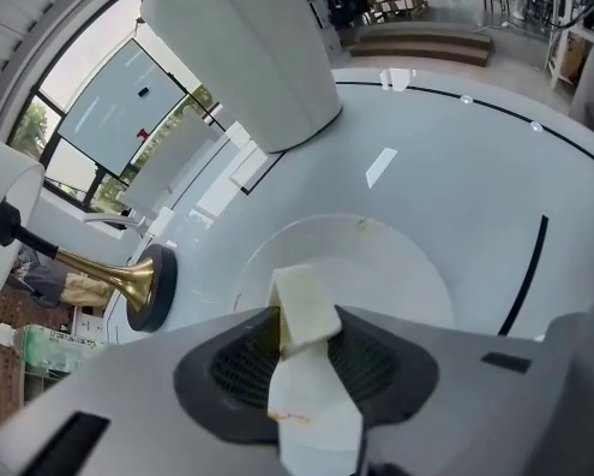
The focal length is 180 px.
Need to know if pixel column 165, row 228 is further from the camera than pixel column 141, row 202. True or false?
false
Need to know if pixel column 145, row 273 is further from the camera than pixel column 211, row 117. True or false?
false
Need to know if pixel column 195, row 105 is further from the camera than pixel column 166, row 72. True or false?
true
Estimate how far from the lens pixel column 133, row 173 is. Give it in inches.
approx. 73.4 in
Roughly how far is pixel column 195, row 105 from pixel column 165, row 228 in the actual scene? Give it in inches.
approx. 100.7 in
Pixel column 141, row 202 and pixel column 211, row 117: distance? Give it in inches.
approx. 83.2 in
